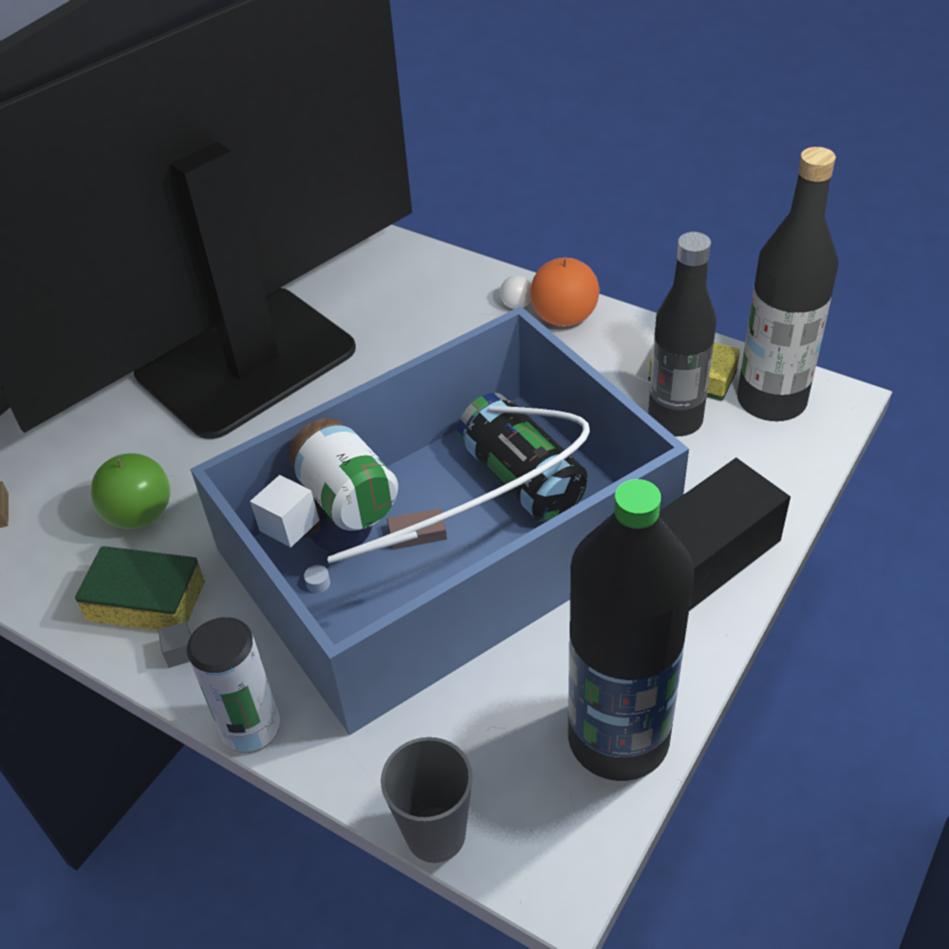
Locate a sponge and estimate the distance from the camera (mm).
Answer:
(139, 588), 1090 mm

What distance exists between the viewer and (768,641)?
1996mm

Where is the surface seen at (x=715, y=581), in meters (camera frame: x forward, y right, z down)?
(1.086, 0.224, 0.100)

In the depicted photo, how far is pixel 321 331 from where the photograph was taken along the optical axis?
1.372 metres

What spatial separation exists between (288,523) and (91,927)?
3.305 ft

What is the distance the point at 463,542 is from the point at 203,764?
94.5cm

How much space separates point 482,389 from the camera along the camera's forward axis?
124.4 cm

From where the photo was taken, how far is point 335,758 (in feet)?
3.287

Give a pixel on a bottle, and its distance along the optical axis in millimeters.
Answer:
(626,637), 820 millimeters

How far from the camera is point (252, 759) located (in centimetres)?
100.5

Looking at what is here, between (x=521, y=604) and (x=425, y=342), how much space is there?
42.5cm

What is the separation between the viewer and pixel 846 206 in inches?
111.47

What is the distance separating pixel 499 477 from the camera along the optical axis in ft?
3.818

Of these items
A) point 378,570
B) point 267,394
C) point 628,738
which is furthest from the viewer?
point 267,394

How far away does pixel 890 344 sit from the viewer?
2.490 m

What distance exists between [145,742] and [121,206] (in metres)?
0.983

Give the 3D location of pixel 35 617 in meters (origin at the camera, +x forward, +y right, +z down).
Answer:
(1.121, -0.423, 0.138)

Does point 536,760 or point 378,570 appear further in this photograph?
point 378,570

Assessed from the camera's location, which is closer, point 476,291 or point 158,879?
point 476,291
